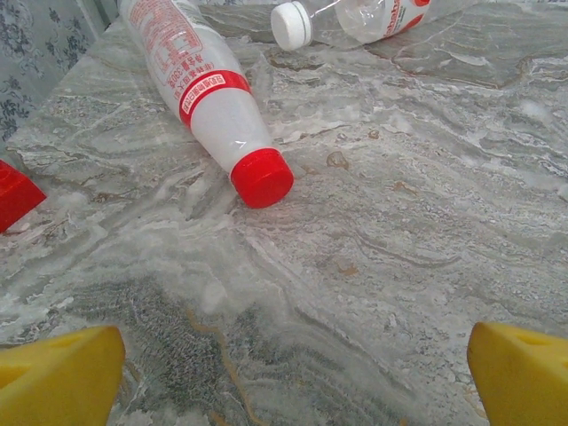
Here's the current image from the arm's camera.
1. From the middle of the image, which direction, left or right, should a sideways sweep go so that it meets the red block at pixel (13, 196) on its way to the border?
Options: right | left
left
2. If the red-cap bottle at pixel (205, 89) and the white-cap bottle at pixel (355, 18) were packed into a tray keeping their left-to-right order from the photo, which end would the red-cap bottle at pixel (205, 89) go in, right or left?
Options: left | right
left
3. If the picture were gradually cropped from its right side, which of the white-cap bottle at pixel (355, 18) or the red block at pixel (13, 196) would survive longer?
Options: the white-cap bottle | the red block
the red block
